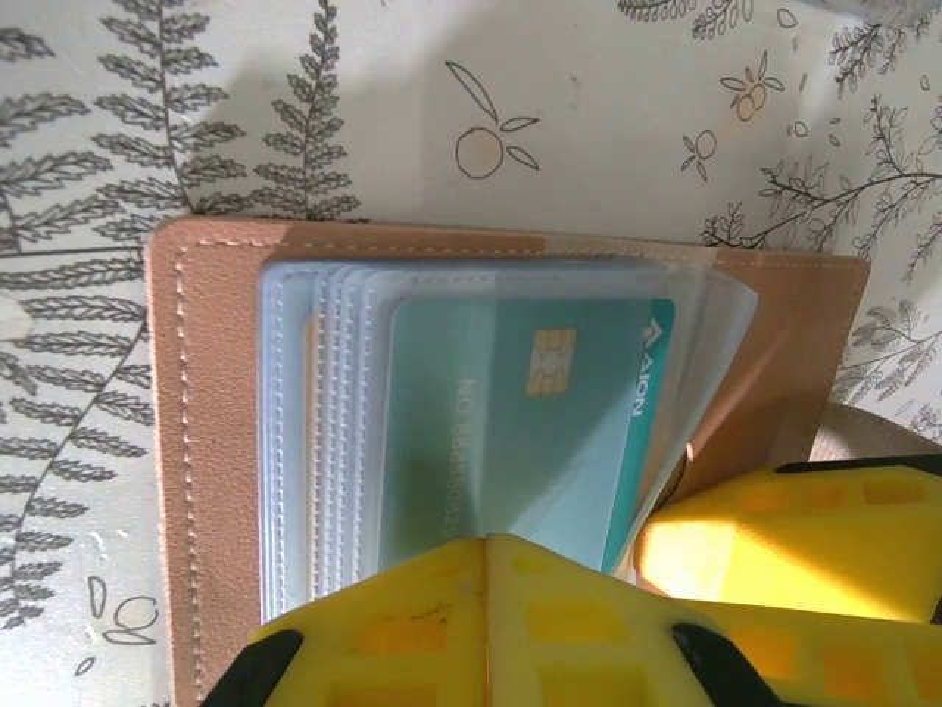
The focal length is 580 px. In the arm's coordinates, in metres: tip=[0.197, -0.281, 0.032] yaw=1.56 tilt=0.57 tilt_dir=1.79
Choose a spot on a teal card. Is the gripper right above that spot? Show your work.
Teal card: at (501, 426)
Where the gripper would land: (435, 510)
Gap right in the picture ≈ 0.006 m
Gap up in the picture ≈ 0.022 m
Picture right, in the arm's axes = (cos(yaw), sin(yaw)) = (cos(1.56), sin(1.56)) = (0.011, 1.000)
Picture up, in the arm's axes = (-sin(yaw), cos(yaw)) = (-1.000, 0.011)
Move = gap right × picture right + gap up × picture up = 0.006 × (0.011, 1.000) + 0.022 × (-1.000, 0.011) = (-0.022, 0.006) m
Goal = tip + move = (0.197, -0.281) + (-0.022, 0.006) = (0.175, -0.275) m
Distance to move = √((-0.022)² + 0.006²) = 0.023 m
Lined up (within 0.02 m)? 0.023 ≥ 0.02, so no
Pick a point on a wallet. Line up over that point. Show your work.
Wallet: at (206, 442)
Where the gripper would land: (435, 510)
Gap right in the picture ≈ -0.036 m
Gap up in the picture ≈ 0.026 m
Picture right, in the arm's axes = (cos(yaw), sin(yaw)) = (cos(1.56), sin(1.56)) = (0.011, 1.000)
Picture up, in the arm's axes = (-sin(yaw), cos(yaw)) = (-1.000, 0.011)
Move = gap right × picture right + gap up × picture up = -0.036 × (0.011, 1.000) + 0.026 × (-1.000, 0.011) = (-0.026, -0.036) m
Goal = tip + move = (0.197, -0.281) + (-0.026, -0.036) = (0.171, -0.317) m
Distance to move = √((-0.026)² + (-0.036)²) = 0.044 m
Lined up to begin with (within 0.02 m)? 0.044 ≥ 0.02, so no
